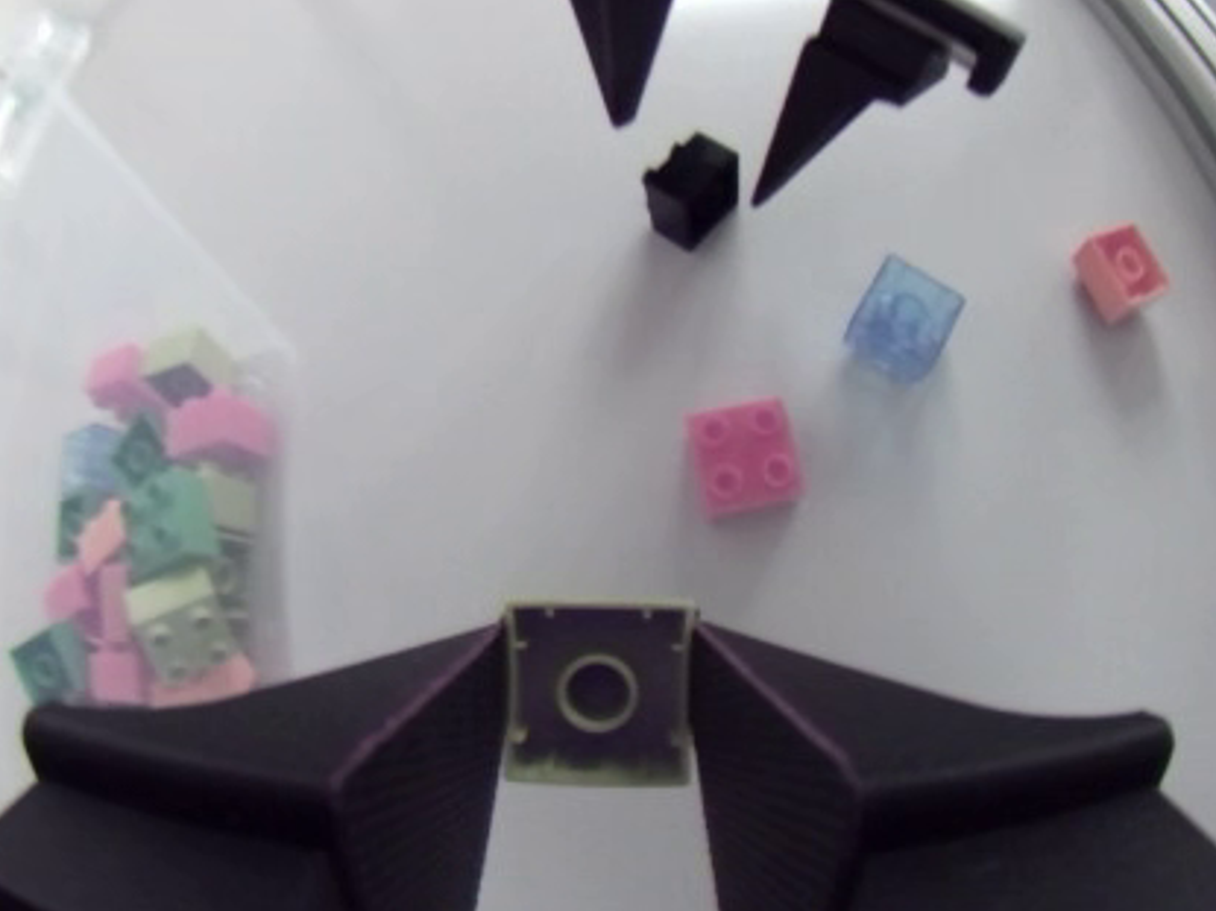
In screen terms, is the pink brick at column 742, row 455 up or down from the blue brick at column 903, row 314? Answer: Down.
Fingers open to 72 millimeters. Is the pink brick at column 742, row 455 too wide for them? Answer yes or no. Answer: No.
